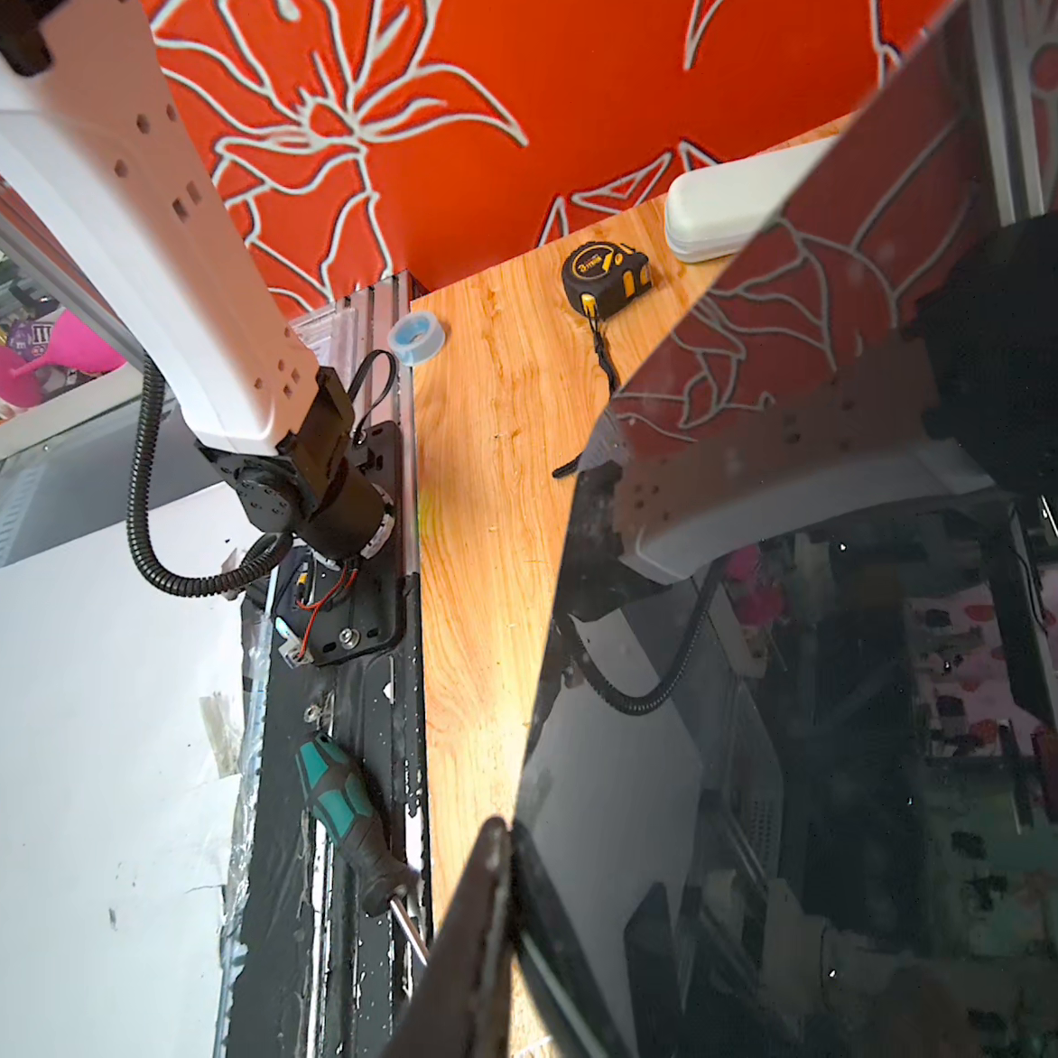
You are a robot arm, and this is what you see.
1. In the real world, how wide is the small tape measure at pixel column 602, row 270?
About 6.7 cm
2. the depth at the small tape measure at pixel column 602, row 270?
About 50.8 cm
